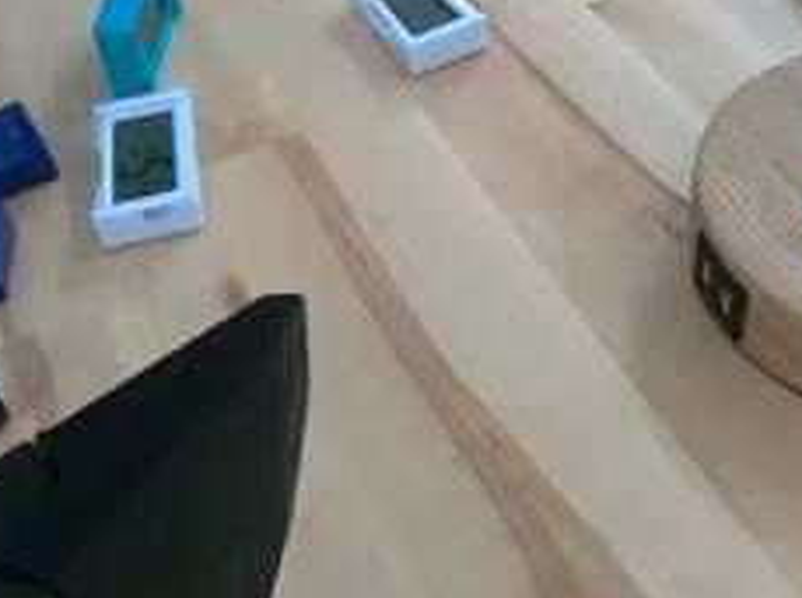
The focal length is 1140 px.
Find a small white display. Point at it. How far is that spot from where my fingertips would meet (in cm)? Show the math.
Where the fingertips would meet: at (610, 356), depth: about 10.9 cm
Small white display: at (145, 127), depth: about 41.5 cm
Forward = object depth - fingertip depth = 41.5 - 10.9 = 30.6 cm
Right of the fingertips: about -14.0 cm
Down from the fingertips: about -3.1 cm
Straight-line distance = sqrt(forward^2 + right^2 + down^2) = sqrt(30.6^2 + (-14.0)^2 + (-3.1)^2) = 33.8 cm
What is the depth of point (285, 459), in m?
0.097
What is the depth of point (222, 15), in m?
0.490
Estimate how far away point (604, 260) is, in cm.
37.3
